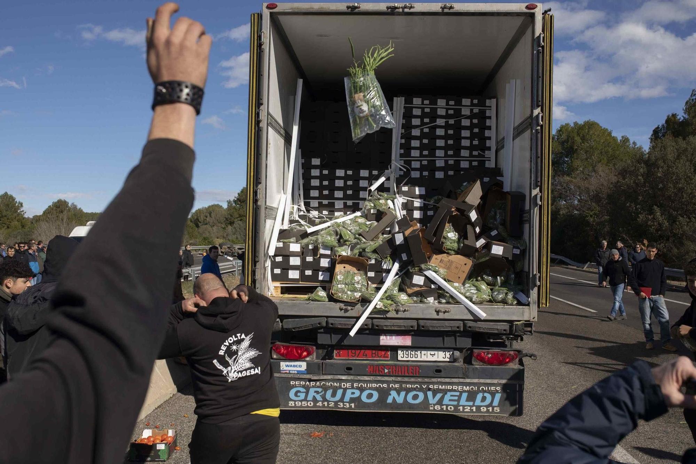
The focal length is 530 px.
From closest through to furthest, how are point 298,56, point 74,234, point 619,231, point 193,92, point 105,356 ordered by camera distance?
point 105,356, point 193,92, point 298,56, point 74,234, point 619,231

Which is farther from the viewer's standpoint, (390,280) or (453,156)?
(453,156)

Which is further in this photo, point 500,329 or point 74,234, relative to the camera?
point 74,234

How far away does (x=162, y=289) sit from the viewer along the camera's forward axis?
82 cm

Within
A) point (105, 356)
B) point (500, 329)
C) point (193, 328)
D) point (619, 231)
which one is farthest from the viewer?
point (619, 231)

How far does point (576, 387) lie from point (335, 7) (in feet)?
17.6

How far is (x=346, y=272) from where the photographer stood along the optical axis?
522 cm

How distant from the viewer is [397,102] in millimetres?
7324

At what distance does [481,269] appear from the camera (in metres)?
5.57

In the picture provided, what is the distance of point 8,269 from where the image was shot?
15.6 feet

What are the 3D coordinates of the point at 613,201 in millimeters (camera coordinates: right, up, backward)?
(16186, 1847, -32594)

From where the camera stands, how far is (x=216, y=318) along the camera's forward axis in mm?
3150

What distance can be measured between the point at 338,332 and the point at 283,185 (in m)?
2.31

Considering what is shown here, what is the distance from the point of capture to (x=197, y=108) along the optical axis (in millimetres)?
943

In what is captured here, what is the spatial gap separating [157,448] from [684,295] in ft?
57.9

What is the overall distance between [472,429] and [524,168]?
2.72m

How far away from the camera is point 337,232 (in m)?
6.19

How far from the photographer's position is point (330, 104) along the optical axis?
746 cm

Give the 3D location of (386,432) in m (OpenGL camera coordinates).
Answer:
(0.38, -2.00, -5.32)

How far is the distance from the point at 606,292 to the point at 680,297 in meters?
2.31

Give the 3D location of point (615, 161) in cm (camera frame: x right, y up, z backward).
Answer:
(2360, 623, -4716)

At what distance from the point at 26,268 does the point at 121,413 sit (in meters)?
4.84

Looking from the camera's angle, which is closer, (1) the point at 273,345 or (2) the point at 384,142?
(1) the point at 273,345
